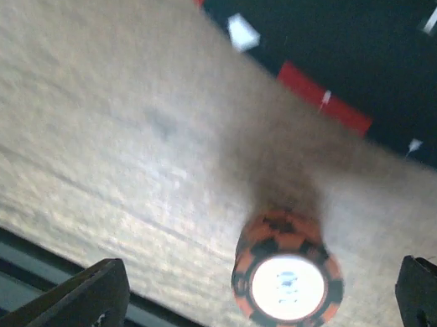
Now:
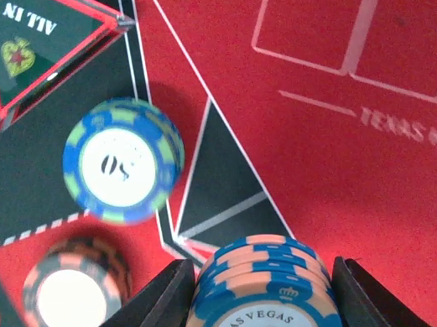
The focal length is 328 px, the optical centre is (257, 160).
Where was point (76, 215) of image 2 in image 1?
out of view
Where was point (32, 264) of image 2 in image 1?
out of view
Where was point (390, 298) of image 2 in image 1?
on the gripper
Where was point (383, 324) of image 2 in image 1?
on the gripper
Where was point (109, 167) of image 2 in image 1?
out of view
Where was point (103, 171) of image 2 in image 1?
out of view
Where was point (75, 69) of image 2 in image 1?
out of view
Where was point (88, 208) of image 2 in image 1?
out of view
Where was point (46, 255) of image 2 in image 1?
out of view
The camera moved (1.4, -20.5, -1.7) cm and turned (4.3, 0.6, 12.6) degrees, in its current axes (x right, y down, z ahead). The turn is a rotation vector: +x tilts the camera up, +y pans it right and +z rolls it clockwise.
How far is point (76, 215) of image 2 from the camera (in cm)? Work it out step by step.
Match in image 1: out of view, so can't triangulate
Estimated depth ≈ 13.3 cm
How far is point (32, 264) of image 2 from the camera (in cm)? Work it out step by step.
Match in image 1: out of view, so can't triangulate
Estimated depth ≈ 13.8 cm
